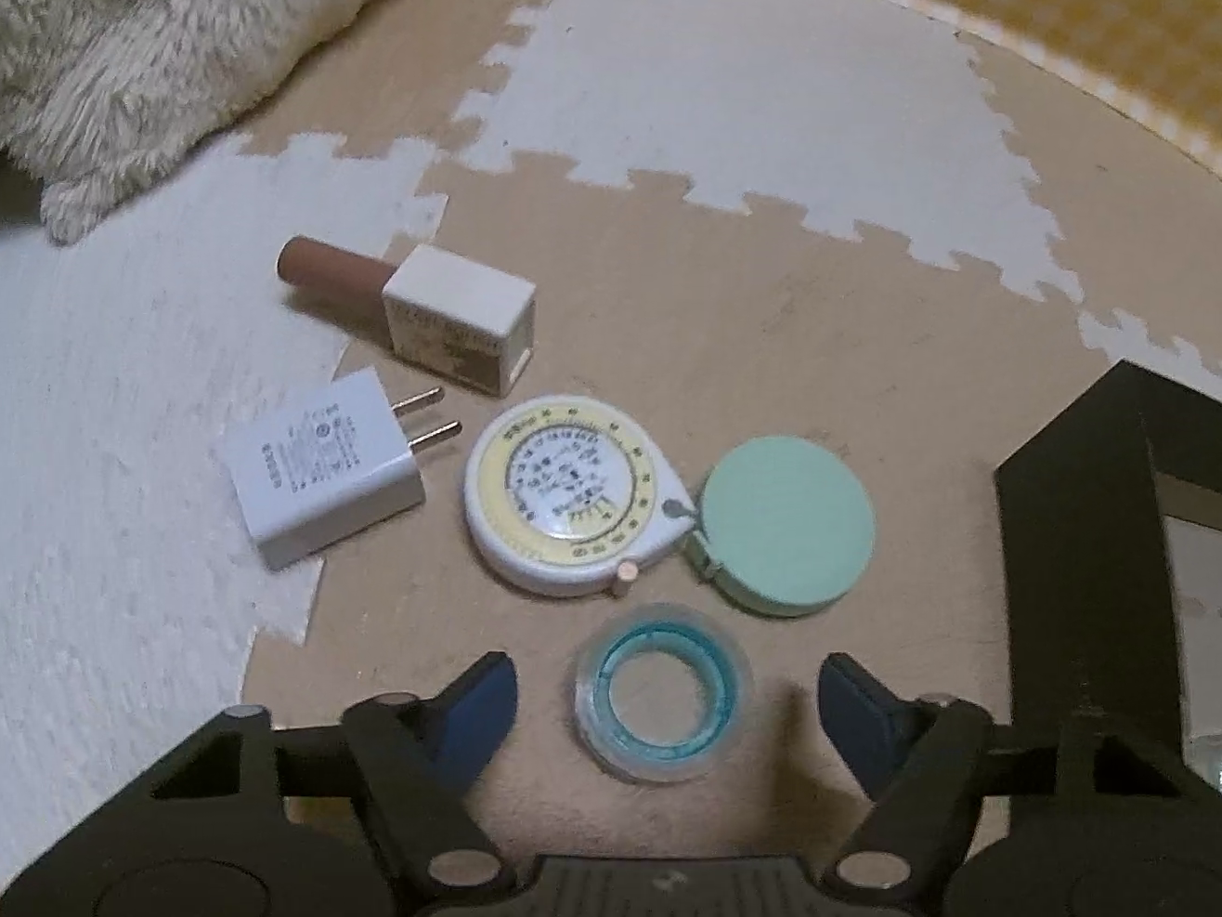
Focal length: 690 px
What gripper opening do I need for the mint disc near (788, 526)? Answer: ~1.9 inches.
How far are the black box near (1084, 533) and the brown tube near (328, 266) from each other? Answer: ~9.0 inches.
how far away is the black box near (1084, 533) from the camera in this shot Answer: ~6.6 inches.
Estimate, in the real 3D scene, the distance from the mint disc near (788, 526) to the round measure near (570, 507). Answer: ~2.3 inches.
